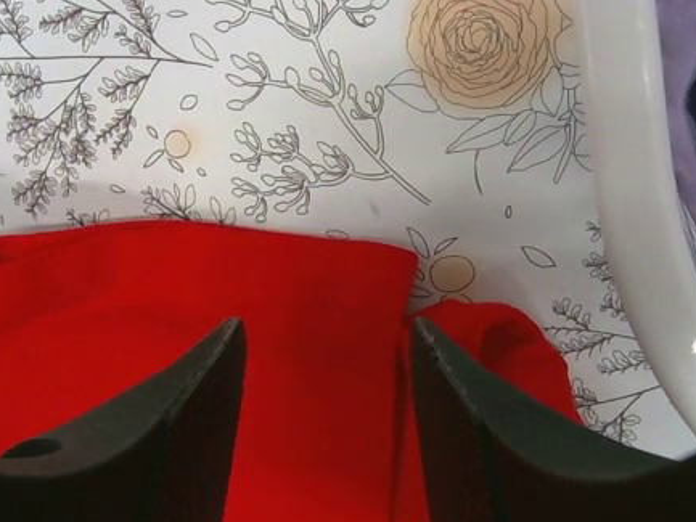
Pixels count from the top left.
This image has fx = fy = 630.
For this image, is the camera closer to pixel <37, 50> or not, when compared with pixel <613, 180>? no
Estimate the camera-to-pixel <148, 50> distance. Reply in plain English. Its depth is about 19.3 cm.
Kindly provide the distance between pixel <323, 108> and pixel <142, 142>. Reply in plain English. Just about 6.2 cm.
